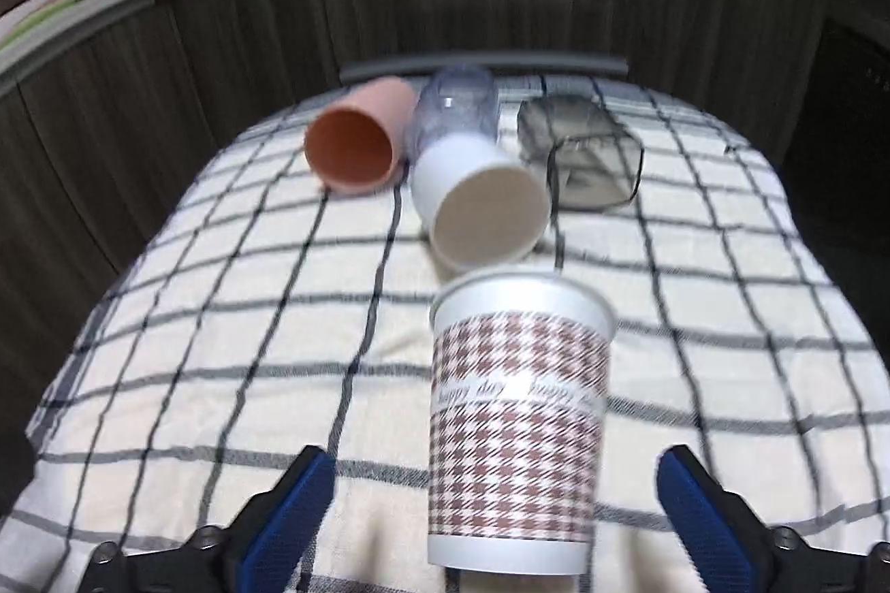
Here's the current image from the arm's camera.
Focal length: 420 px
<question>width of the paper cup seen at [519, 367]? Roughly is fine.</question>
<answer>~0.06m</answer>
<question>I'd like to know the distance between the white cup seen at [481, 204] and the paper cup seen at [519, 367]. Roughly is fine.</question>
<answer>~0.11m</answer>
